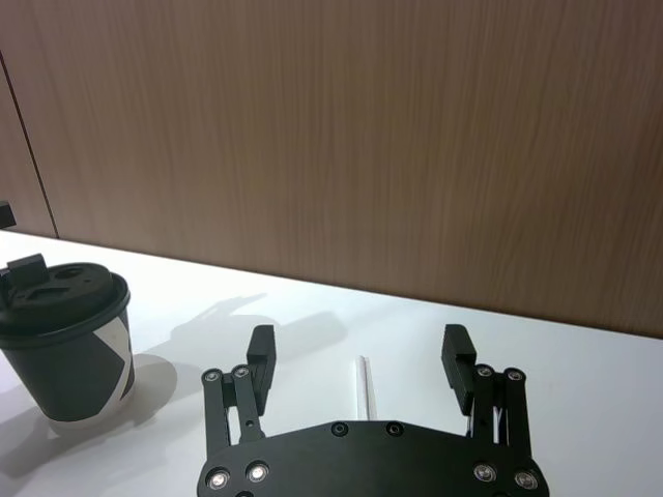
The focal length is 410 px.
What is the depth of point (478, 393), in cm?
14.4
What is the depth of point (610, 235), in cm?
36.8
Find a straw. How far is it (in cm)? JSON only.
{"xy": [364, 385], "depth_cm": 33.8}
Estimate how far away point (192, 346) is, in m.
0.388
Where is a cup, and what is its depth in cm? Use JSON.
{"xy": [67, 348], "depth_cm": 25.9}
